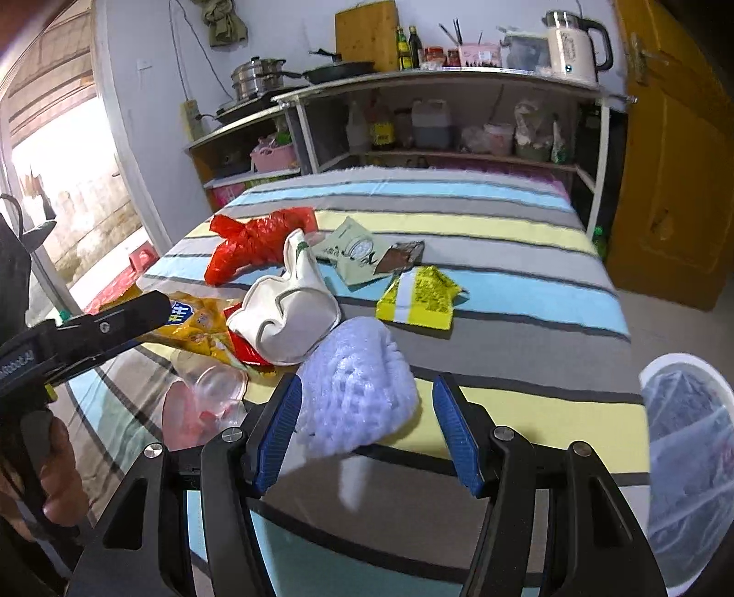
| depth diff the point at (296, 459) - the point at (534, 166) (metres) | -0.731 |
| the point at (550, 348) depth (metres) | 0.147 |
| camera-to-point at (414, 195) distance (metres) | 0.339 |
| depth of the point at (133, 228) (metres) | 2.580 |
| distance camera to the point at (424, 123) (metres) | 0.921 |
